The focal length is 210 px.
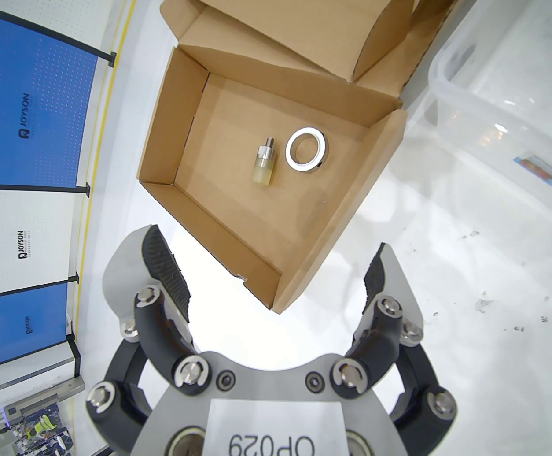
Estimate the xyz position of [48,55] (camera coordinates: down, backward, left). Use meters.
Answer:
(-1.219, -1.216, 1.590)

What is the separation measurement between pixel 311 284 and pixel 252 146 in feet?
0.674

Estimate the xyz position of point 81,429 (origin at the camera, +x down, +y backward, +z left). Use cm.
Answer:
(323.6, -276.8, 310.6)

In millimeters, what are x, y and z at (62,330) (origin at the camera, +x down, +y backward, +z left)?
(1463, -2638, 3049)

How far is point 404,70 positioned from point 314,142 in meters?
0.113

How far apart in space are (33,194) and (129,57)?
150.6 centimetres

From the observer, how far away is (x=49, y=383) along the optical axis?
2.530 meters

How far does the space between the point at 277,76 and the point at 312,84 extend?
0.156 feet

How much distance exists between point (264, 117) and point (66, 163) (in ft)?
7.968

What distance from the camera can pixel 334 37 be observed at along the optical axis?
17.4cm

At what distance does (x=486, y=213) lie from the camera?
18.3cm

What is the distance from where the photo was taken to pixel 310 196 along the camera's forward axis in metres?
0.261

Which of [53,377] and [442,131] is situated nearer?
[442,131]

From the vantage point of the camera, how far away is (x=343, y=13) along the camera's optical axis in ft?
0.578

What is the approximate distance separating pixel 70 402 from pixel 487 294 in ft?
16.702

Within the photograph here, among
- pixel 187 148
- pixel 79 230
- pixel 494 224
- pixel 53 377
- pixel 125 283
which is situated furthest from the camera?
pixel 53 377

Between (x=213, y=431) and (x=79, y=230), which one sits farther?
(x=79, y=230)

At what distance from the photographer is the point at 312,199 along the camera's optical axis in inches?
10.25

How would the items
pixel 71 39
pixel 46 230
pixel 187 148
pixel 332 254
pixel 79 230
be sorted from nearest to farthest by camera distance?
pixel 332 254
pixel 187 148
pixel 71 39
pixel 46 230
pixel 79 230

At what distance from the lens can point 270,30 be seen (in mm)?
195

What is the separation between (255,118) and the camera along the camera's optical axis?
29.2cm

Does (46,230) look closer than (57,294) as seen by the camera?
Yes

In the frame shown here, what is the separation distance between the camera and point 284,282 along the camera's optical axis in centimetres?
24.0
